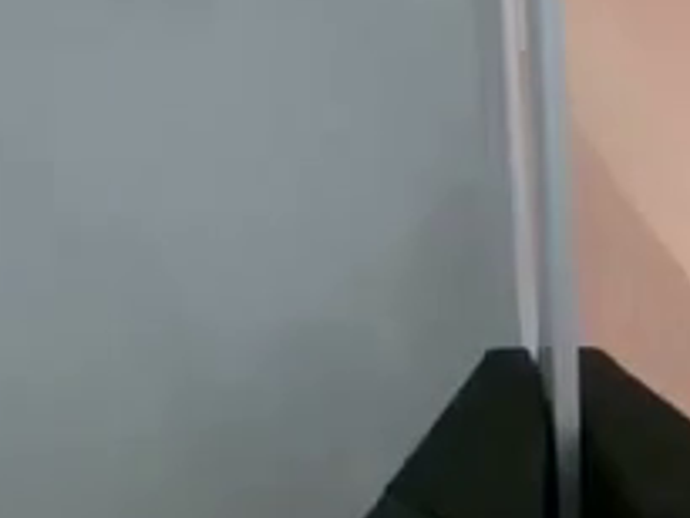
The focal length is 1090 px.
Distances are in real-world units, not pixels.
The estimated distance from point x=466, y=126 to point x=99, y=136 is 6 cm.
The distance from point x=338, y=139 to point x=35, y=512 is 8 cm.
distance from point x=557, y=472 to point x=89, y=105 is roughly 12 cm
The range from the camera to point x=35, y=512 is 18 cm.
